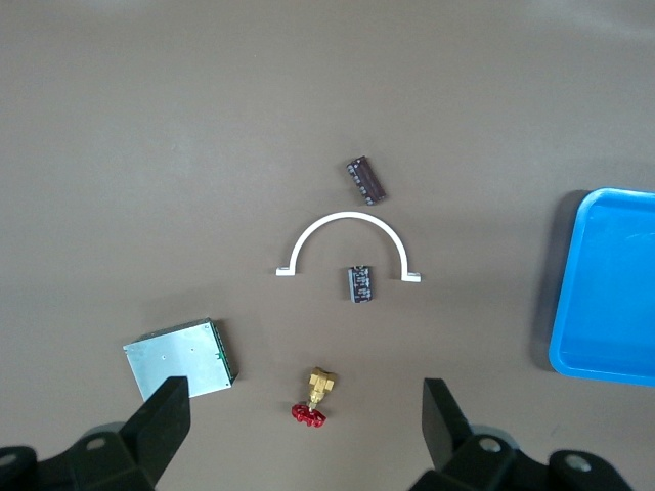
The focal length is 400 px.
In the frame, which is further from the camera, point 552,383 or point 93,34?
point 552,383

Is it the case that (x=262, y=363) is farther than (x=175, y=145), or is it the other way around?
(x=262, y=363)

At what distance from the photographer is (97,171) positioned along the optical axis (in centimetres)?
55.4

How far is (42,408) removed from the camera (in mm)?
606

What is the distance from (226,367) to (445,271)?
13.30 inches

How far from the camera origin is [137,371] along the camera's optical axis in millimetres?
555

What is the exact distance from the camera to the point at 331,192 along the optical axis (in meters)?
0.553

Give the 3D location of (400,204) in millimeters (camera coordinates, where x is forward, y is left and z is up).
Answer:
(553, -97, 64)

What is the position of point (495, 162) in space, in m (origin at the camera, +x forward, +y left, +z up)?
(0.542, -0.227, 0.121)

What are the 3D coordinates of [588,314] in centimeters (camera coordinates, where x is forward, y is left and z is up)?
(56.5, -37.1, -9.3)

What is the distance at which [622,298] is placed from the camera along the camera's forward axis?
22.06 inches

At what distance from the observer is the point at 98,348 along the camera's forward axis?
0.591 metres

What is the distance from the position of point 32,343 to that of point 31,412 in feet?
0.371

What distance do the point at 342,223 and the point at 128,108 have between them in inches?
13.16

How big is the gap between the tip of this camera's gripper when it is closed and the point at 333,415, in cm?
47.4

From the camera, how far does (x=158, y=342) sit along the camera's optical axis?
1.803 ft

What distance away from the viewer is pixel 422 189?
21.63 inches

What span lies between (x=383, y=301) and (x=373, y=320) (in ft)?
0.106

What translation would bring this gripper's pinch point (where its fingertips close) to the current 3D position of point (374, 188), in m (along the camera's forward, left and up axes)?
(0.363, -0.068, 0.143)

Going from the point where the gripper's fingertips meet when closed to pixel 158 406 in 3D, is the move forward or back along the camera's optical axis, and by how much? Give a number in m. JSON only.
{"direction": "back", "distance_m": 0.038}

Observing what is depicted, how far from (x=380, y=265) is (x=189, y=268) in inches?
10.77

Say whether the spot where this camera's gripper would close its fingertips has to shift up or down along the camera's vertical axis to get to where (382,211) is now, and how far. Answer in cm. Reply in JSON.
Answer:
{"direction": "up", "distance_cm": 11.6}

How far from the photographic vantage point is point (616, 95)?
1.726 ft

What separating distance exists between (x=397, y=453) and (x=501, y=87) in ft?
1.811
